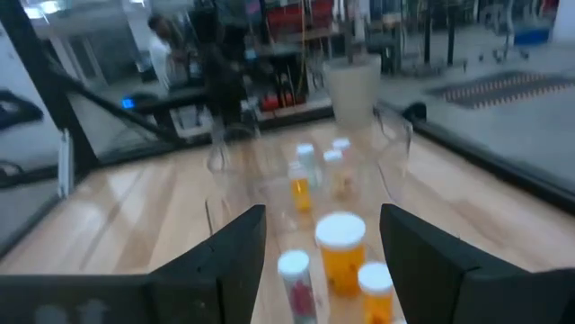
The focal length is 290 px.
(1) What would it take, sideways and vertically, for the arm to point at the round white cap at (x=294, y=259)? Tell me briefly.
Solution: Move 0.6cm left and 11.1cm down to align with the round white cap at (x=294, y=259).
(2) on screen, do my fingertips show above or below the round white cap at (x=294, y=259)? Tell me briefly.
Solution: In the photo, the fingertips are above the round white cap at (x=294, y=259).
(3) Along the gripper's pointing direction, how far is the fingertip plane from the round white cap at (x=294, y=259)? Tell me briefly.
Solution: The round white cap at (x=294, y=259) is 11.2cm ahead.
